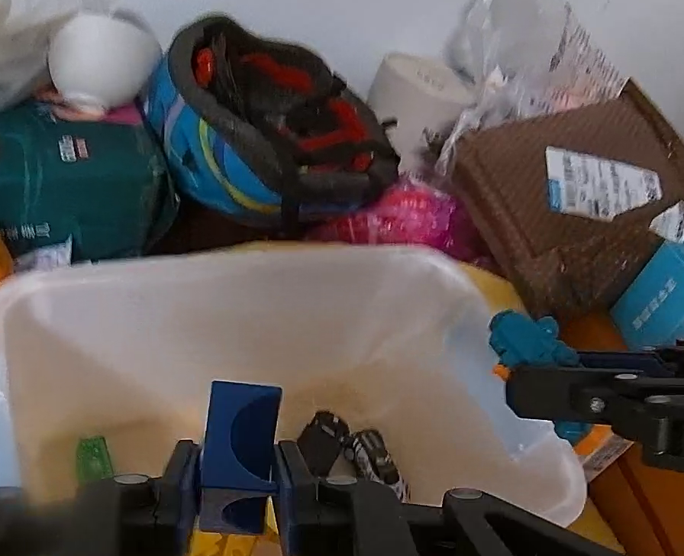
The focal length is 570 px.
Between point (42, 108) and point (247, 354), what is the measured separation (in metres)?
0.29

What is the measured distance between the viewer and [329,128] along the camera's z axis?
598 millimetres

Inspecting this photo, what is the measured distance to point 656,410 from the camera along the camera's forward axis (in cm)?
14.9

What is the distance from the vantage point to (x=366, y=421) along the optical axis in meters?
0.40

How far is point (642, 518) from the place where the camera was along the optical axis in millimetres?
406

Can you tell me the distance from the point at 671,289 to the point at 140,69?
0.48 m

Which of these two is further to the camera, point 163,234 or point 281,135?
point 281,135

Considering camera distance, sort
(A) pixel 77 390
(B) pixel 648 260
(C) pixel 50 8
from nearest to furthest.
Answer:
1. (A) pixel 77 390
2. (C) pixel 50 8
3. (B) pixel 648 260

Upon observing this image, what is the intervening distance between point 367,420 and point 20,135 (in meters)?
0.35

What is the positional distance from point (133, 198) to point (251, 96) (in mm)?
222

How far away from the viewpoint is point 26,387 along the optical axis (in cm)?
23.3

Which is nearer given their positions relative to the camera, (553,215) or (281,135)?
(553,215)

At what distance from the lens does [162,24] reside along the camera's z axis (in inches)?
19.38

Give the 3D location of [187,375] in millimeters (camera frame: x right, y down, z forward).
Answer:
(-91, 58, 325)

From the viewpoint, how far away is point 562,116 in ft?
1.81

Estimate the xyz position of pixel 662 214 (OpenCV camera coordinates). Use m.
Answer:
(0.290, -0.060, 0.450)

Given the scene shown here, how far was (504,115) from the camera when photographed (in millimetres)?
559

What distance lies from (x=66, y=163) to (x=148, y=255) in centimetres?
11.9

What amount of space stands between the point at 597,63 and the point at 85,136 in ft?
1.91

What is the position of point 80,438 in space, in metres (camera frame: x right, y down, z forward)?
(-0.155, 0.096, 0.305)

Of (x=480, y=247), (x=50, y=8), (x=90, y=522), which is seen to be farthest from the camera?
(x=480, y=247)

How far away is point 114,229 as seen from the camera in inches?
16.63

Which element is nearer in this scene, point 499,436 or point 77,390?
point 77,390
